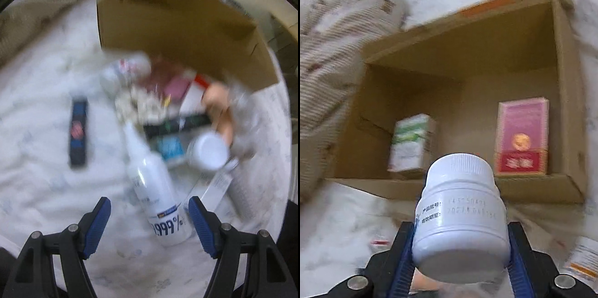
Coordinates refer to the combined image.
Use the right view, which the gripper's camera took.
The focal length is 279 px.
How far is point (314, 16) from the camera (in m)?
0.726
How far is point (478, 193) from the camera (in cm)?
11.2
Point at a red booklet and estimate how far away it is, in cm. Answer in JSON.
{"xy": [522, 137], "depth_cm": 28.3}
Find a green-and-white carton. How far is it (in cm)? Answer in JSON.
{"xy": [411, 143], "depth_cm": 36.3}
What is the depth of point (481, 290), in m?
0.211
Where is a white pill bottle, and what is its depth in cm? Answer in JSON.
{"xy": [460, 218], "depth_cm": 10.0}
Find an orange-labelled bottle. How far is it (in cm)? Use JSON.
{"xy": [586, 258], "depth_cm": 20.1}
